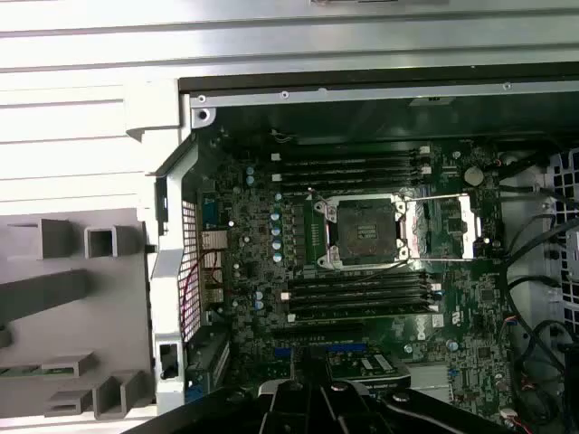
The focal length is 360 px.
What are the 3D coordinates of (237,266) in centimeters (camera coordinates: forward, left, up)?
(34.8, 4.9, -4.3)

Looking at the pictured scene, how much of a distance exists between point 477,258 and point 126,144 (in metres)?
0.387

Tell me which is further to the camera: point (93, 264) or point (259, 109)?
point (93, 264)

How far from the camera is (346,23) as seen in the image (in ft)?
1.263

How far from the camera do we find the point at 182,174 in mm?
227

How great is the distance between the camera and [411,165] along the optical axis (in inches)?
14.29

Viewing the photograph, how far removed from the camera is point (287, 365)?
355mm

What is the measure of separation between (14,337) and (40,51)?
0.304m

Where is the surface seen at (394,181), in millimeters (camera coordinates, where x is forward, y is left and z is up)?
(364, -108, 41)

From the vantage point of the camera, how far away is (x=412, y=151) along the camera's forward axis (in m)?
0.362

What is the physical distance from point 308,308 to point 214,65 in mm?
275

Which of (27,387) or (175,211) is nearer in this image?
(175,211)

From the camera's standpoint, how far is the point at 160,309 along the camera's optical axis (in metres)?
0.209

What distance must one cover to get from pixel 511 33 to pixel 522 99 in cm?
21.4

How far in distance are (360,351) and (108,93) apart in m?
0.374

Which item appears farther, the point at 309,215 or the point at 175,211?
the point at 309,215

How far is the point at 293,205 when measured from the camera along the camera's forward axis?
1.186 feet

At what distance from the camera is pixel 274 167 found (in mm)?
349

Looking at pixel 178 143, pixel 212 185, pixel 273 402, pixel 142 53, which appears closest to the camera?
pixel 273 402

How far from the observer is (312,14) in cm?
38.5

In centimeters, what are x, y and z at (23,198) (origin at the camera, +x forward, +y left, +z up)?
(37.7, 28.1, 2.5)

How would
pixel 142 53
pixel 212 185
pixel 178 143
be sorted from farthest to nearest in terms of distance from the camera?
pixel 142 53, pixel 212 185, pixel 178 143

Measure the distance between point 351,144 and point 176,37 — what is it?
0.221m
